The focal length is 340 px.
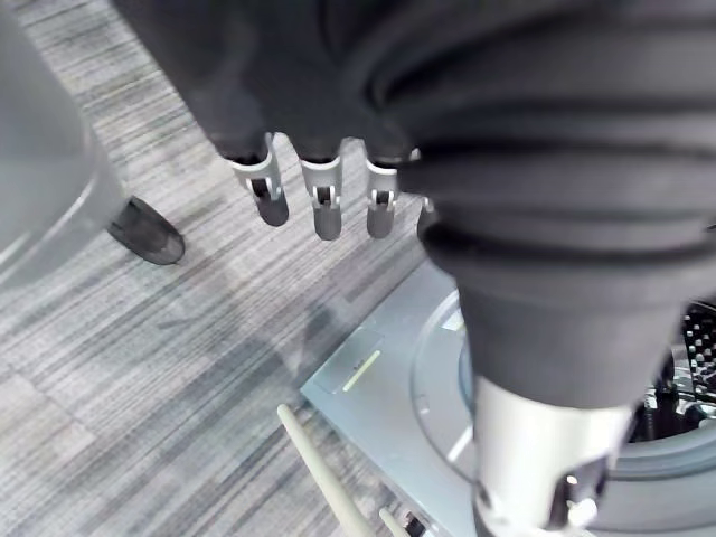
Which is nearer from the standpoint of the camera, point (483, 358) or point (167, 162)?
point (483, 358)

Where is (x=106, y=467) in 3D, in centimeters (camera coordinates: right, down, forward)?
(-40.6, 29.7, 52.2)

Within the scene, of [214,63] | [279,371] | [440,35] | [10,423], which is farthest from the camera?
[279,371]

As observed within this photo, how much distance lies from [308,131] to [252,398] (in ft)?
2.103

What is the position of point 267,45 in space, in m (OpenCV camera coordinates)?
(-0.017, -0.040, 0.058)

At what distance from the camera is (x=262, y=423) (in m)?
0.647

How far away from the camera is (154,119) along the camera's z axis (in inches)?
20.36

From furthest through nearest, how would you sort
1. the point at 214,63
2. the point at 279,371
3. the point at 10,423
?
1. the point at 279,371
2. the point at 10,423
3. the point at 214,63

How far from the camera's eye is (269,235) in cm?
62.3

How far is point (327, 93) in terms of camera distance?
0.221 ft

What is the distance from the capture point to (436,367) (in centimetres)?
51.2

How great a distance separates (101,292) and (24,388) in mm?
160

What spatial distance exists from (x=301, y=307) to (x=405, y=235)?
29.4cm

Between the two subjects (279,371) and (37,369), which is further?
(279,371)

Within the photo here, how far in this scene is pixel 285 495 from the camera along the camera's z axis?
2.249 feet

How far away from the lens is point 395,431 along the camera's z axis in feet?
1.503

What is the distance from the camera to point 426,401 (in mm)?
472

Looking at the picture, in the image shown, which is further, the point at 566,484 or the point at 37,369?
the point at 37,369

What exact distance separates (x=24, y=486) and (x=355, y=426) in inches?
18.88

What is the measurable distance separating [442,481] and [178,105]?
2.112 ft

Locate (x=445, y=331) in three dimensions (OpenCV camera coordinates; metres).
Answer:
(0.131, 0.092, 0.563)

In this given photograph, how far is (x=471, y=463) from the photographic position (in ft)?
1.228

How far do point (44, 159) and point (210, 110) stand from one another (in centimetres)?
6.7
